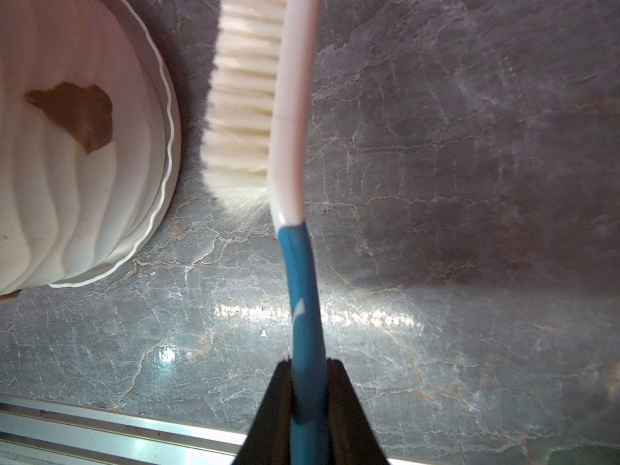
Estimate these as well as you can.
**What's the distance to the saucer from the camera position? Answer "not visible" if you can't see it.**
approx. 182 mm

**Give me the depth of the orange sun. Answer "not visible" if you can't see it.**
not visible

